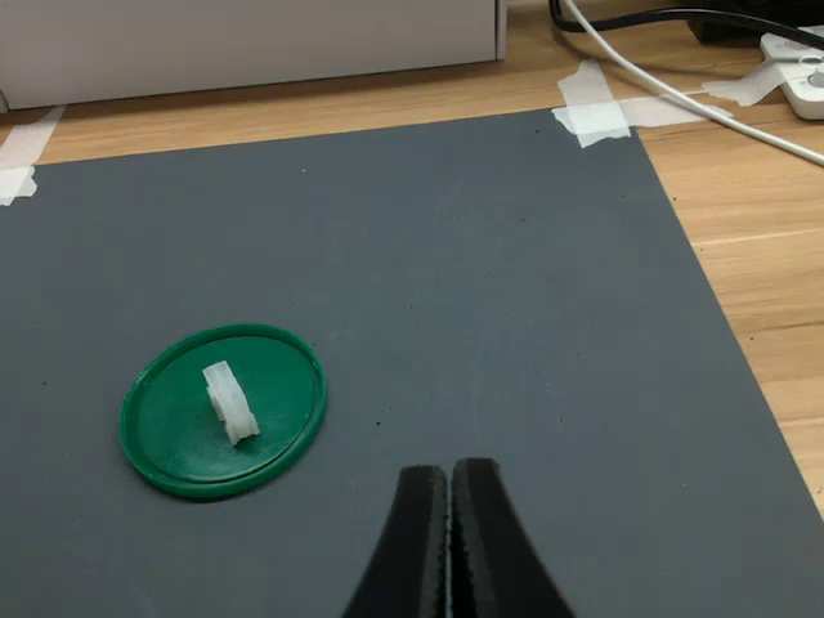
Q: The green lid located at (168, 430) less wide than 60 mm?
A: no
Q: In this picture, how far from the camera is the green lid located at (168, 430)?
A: Its depth is about 32.7 cm.
